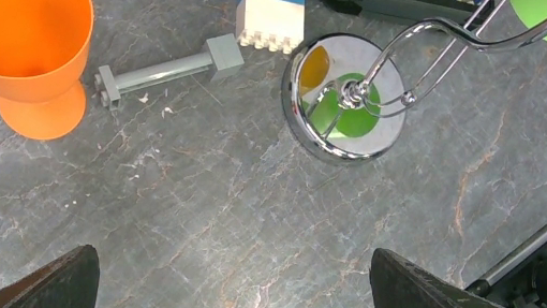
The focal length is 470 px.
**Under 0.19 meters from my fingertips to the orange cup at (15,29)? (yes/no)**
No.

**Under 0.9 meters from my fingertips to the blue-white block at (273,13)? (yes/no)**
Yes.

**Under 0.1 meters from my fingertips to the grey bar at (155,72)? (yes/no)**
No.

